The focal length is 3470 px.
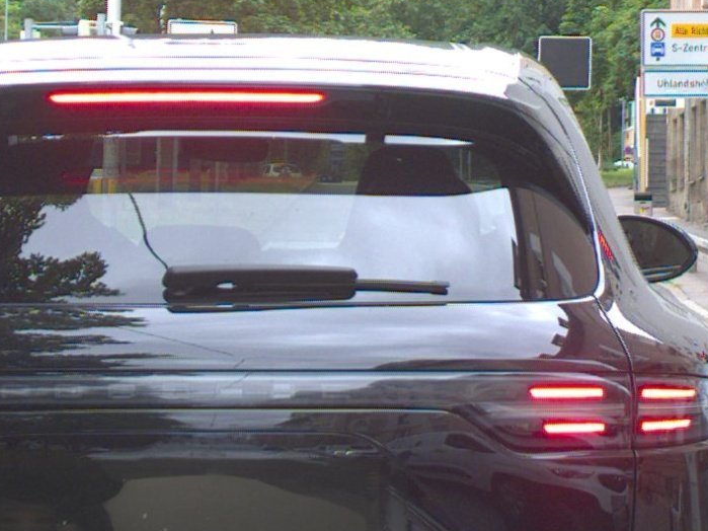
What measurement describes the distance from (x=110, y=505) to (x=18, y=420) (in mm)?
203

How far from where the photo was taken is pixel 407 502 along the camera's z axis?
510cm

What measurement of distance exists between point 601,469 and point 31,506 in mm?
860

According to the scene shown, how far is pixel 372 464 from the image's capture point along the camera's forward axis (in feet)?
17.0

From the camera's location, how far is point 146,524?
17.0 feet

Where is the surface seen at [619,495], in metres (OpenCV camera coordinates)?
(0.40, 0.34, 5.19)

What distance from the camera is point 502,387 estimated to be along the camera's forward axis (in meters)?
5.22

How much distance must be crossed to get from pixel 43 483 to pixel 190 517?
226 mm

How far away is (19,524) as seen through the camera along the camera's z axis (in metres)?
5.24

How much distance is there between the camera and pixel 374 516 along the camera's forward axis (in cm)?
516

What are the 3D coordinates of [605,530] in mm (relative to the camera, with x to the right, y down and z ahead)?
(378, 396, 5234)

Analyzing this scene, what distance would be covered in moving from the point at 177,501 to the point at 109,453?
0.13 metres

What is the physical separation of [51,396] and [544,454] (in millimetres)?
751

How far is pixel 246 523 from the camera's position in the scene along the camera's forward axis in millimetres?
5107

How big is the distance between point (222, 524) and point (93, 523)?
19cm

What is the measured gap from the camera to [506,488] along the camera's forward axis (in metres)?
5.13

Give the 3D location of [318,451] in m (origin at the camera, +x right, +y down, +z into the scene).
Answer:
(-0.05, 0.27, 5.17)

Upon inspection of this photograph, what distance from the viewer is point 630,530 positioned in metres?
5.24
